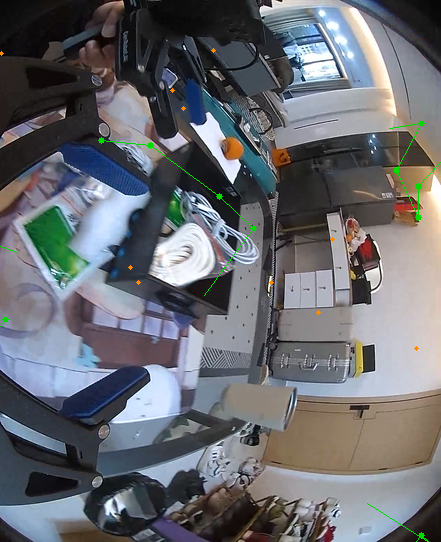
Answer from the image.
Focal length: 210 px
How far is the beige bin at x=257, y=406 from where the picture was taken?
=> It's 29.5 cm away.
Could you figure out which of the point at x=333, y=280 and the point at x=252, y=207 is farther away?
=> Farther: the point at x=333, y=280
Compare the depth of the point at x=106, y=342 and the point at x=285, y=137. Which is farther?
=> It would be the point at x=285, y=137.
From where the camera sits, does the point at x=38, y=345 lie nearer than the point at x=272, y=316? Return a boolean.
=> True
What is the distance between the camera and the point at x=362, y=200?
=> 154.5 cm from the camera.
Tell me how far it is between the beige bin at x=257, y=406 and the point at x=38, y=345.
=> Just about 32.2 cm.
